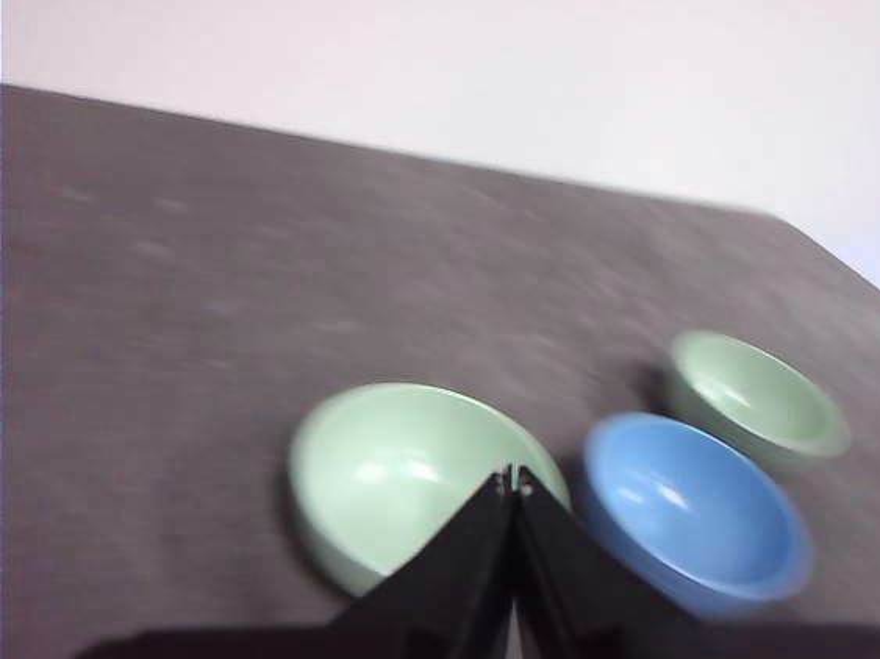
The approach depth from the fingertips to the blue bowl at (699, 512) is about 28.8cm.
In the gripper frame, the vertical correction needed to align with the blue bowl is 19.6cm down.
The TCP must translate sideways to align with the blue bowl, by 12.4cm to the right.
